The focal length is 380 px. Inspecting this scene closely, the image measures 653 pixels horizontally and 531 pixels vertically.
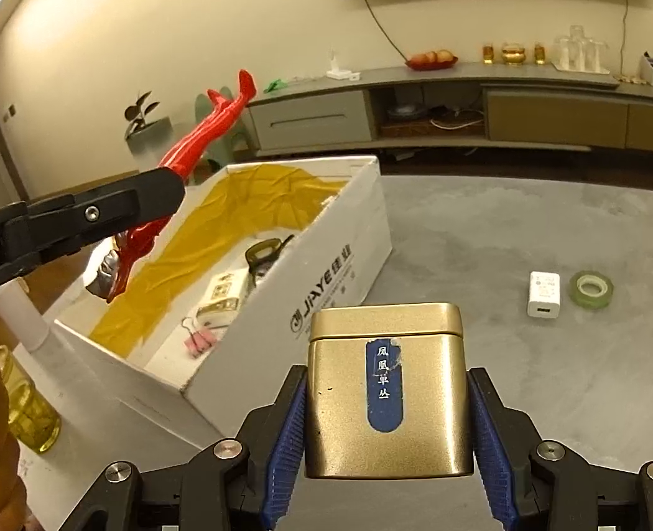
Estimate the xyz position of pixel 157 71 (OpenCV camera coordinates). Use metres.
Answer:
(-1.204, -1.308, 2.216)

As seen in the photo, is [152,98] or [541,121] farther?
[152,98]

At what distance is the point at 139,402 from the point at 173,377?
8.3 cm

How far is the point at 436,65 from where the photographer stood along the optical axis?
1464 millimetres

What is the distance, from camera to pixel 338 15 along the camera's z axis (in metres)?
1.61

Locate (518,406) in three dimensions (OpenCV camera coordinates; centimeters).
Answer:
(14.6, 11.0, 25.6)

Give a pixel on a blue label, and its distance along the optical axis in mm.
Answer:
(384, 406), 97 mm

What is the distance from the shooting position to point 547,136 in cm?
124.8

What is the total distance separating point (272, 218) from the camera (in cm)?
52.3

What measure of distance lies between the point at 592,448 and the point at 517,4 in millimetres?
1763

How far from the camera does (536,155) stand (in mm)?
1502

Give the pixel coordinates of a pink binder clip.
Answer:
(201,340)

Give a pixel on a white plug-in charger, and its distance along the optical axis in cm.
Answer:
(544, 294), 31.3 cm

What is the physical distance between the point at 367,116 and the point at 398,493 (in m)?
1.55

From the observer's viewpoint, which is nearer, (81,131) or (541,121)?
(541,121)

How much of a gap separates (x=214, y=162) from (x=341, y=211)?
6.267 ft

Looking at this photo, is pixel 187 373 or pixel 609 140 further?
pixel 609 140

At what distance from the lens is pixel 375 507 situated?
0.23 metres

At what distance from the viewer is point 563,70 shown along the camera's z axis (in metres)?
1.20

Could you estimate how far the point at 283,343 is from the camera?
278 mm
